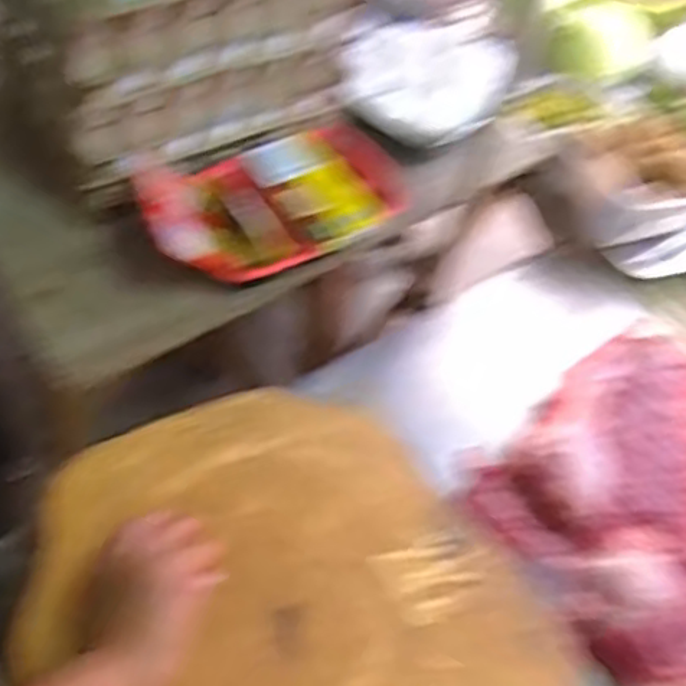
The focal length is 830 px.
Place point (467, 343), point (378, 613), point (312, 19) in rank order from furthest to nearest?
point (467, 343) → point (312, 19) → point (378, 613)

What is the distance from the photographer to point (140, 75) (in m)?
0.699

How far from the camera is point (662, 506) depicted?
800mm

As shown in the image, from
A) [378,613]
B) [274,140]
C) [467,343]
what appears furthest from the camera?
[467,343]

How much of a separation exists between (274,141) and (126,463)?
0.351 meters

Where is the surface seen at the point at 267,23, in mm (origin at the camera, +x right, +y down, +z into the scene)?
(-69, -292, 734)

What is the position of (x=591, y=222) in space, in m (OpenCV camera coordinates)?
(0.309, -0.151, 1.040)

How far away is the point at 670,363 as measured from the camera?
35.98 inches

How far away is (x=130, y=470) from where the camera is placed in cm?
69.5

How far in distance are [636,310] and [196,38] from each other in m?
0.609

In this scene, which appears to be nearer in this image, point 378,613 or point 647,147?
point 378,613

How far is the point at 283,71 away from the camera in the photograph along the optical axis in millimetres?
802

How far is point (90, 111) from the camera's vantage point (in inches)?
27.27

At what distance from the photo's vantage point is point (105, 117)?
2.314 ft

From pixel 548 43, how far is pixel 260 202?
607 millimetres

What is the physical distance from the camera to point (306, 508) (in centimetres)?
71.6

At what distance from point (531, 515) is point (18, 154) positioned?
2.128 ft

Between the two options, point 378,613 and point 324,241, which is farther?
point 324,241

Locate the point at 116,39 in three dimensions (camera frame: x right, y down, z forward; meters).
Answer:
(-0.189, -0.252, 0.660)

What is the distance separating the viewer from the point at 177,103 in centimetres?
75.5

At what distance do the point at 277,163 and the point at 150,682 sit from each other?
1.569 feet

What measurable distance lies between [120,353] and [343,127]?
1.124 feet

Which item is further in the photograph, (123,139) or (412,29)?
(412,29)
